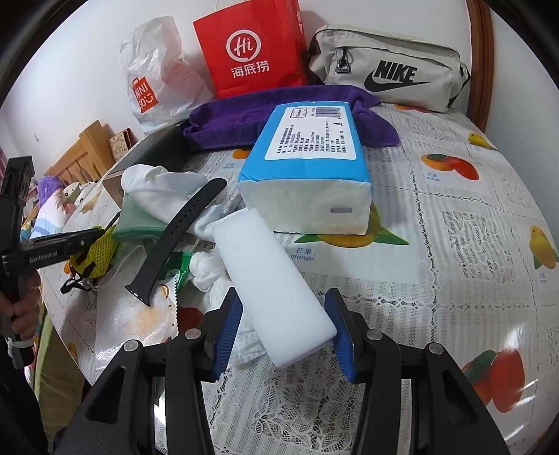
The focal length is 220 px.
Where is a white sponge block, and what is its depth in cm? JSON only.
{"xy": [290, 321], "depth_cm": 8.8}
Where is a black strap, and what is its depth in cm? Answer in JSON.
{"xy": [142, 285], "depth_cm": 13.5}
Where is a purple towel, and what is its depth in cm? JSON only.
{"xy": [231, 128], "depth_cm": 26.0}
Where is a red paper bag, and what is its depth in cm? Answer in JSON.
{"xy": [253, 57], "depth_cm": 35.2}
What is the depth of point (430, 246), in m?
0.141
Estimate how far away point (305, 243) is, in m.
0.162
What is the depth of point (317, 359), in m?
0.112
